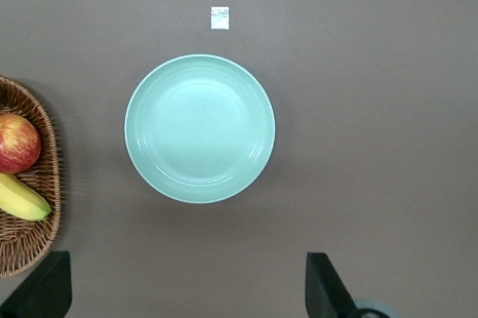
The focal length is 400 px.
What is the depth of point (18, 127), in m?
0.49
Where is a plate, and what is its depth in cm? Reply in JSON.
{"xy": [200, 128], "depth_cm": 54.4}
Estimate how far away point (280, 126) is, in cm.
54.8
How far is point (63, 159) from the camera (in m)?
0.55
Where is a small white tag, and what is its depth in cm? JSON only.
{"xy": [220, 17], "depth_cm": 53.6}
